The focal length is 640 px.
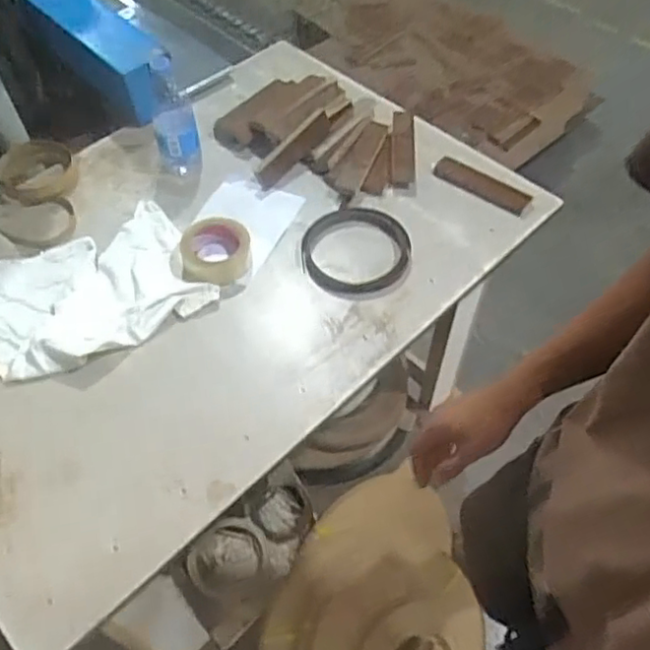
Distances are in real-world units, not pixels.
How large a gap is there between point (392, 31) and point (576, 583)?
2.450m

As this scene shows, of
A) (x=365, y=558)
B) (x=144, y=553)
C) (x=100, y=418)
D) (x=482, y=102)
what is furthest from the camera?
(x=482, y=102)

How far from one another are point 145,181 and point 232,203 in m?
0.179

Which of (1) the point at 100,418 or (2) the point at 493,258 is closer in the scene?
(1) the point at 100,418

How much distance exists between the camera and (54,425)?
2.719 ft

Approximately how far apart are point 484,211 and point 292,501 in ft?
2.396

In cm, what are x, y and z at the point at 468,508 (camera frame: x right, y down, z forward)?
(22.3, 28.6, 99.0)

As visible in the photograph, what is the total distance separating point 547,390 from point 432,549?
739 mm

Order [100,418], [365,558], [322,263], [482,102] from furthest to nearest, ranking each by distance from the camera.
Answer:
1. [482,102]
2. [365,558]
3. [322,263]
4. [100,418]

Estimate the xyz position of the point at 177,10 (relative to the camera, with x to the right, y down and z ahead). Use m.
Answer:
(-0.308, -0.658, 1.331)

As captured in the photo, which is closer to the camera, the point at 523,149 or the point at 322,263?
the point at 322,263

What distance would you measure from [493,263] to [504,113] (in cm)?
142.3

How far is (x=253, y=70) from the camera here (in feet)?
4.287

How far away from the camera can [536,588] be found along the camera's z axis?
608 millimetres

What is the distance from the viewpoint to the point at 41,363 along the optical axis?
0.869m

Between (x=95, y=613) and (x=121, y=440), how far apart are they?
205mm

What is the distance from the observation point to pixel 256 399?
0.861m

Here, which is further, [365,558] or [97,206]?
[365,558]

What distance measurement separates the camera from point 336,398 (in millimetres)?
863

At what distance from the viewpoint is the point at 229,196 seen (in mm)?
1083

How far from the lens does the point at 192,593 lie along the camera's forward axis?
1252mm

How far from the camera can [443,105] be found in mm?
2276

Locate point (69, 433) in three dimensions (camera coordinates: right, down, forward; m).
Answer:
(-0.330, 0.141, 0.823)
